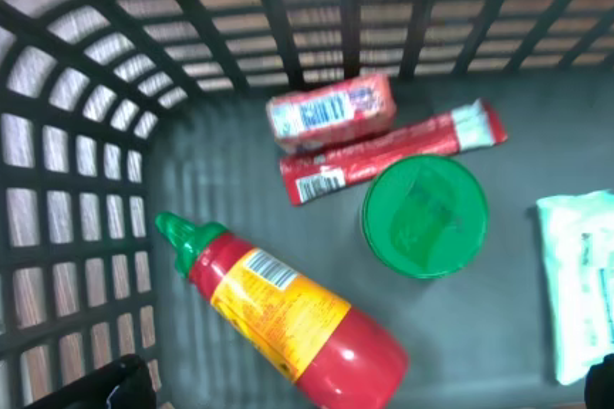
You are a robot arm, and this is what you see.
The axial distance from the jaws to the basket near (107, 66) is 0.167 metres.
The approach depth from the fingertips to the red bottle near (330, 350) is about 0.127 metres.
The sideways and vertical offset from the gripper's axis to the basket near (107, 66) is 0.134 metres to the left and 0.040 metres up.
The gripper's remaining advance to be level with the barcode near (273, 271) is 0.161 metres.
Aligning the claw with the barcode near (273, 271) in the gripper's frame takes 0.061 metres to the left and 0.078 metres down.
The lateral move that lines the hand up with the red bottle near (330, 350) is 0.026 metres to the left.
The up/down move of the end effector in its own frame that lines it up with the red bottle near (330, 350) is 0.107 metres down.
